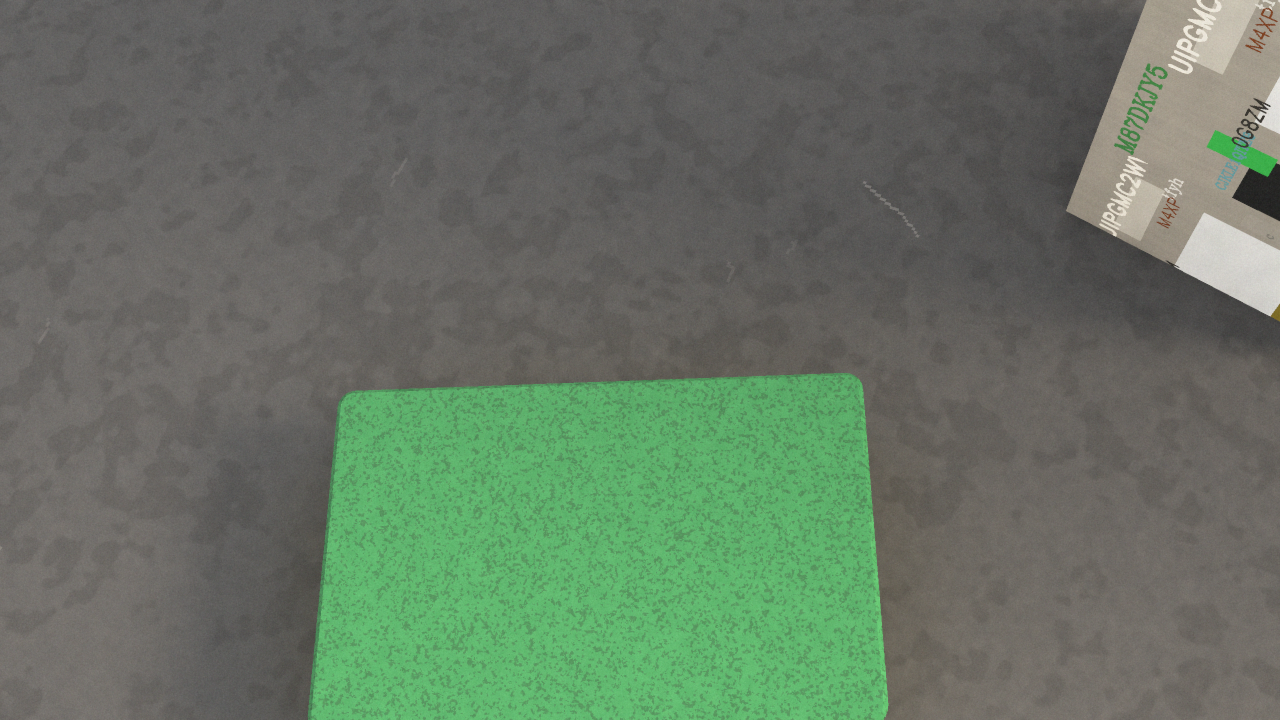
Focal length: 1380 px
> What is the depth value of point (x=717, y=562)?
Around 0.270 m
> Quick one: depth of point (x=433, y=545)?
Around 0.276 m
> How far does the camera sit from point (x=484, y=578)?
Around 0.272 m
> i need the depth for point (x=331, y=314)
Around 0.335 m
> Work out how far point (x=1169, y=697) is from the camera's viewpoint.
Around 0.281 m
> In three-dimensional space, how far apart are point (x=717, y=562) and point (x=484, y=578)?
Around 0.046 m
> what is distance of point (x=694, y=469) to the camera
Around 0.278 m
